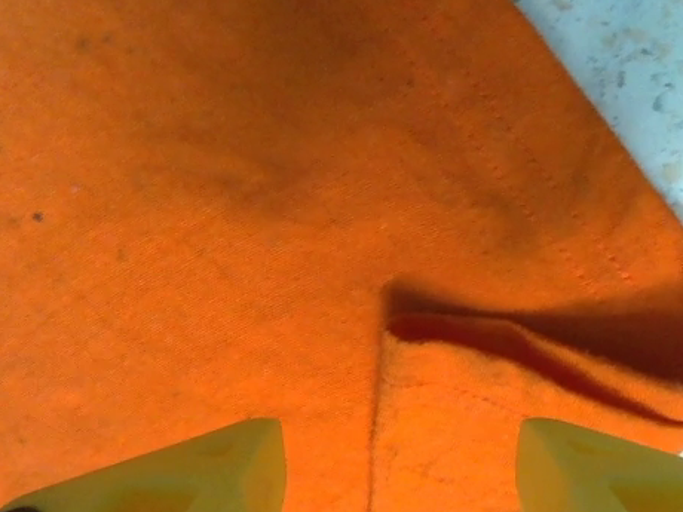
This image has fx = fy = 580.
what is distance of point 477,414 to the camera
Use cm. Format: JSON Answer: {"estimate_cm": 13.0}
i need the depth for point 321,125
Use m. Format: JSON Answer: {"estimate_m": 0.116}
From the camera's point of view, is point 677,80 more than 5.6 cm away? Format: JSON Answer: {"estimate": true}
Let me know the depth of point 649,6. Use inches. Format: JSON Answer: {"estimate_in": 3.7}
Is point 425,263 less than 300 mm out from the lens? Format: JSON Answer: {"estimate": true}
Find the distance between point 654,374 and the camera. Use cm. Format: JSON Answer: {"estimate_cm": 11.4}
